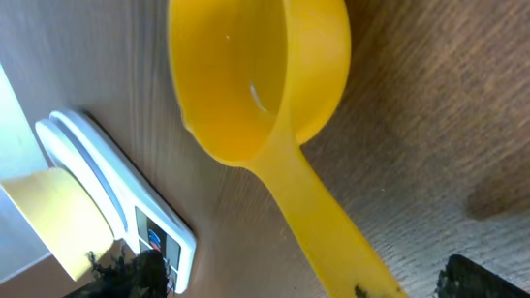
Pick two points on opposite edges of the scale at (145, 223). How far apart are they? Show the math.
Actual size ≈ 20.2 cm
Edges: (49, 117), (189, 275)
Size in pixels = √((189 - 49)² + (275 - 117)²) = 211 px
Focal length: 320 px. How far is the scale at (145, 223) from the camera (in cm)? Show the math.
Depth = focal length · actual size / size in pixels = 320 · 20.2 / 211 = 30.6 cm
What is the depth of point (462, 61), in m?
0.08
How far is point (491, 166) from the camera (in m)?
0.09
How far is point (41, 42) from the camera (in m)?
0.31
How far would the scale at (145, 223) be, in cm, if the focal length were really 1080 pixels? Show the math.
Depth = focal length · actual size / size in pixels = 1080 · 20.2 / 211 = 103.4 cm
